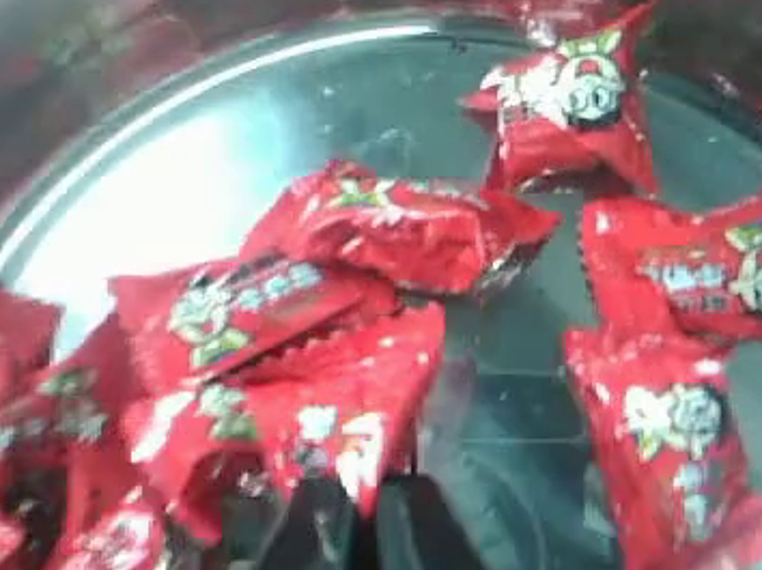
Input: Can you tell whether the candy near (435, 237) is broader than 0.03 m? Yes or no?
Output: no
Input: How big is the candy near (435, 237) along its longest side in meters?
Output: 0.044 m
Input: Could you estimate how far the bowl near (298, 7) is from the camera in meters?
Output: 0.183 m
